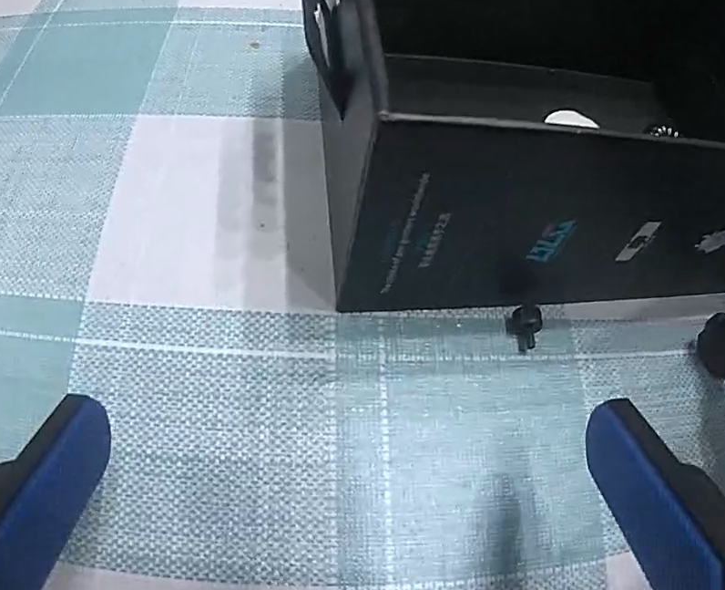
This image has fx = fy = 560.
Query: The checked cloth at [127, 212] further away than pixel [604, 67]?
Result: no
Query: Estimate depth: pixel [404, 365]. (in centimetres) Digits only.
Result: 14.9
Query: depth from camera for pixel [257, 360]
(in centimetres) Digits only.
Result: 14.4
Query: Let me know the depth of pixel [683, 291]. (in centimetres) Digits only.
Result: 17.0
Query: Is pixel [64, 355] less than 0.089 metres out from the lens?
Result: no
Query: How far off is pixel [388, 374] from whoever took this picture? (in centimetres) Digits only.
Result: 14.7
